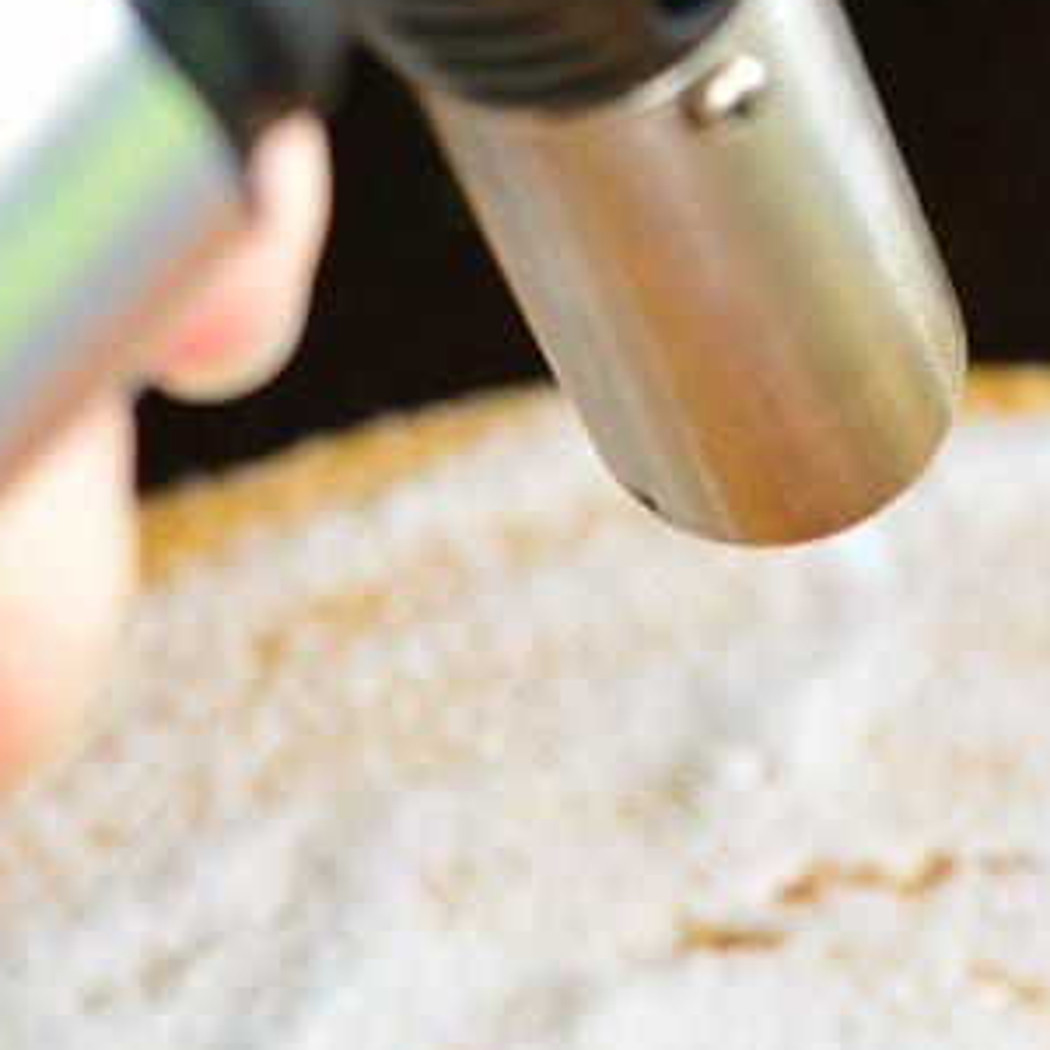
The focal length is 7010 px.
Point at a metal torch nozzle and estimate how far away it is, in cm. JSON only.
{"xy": [733, 267], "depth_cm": 47.0}
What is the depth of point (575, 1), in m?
0.431
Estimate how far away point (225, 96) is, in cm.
38.3
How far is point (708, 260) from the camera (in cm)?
46.8
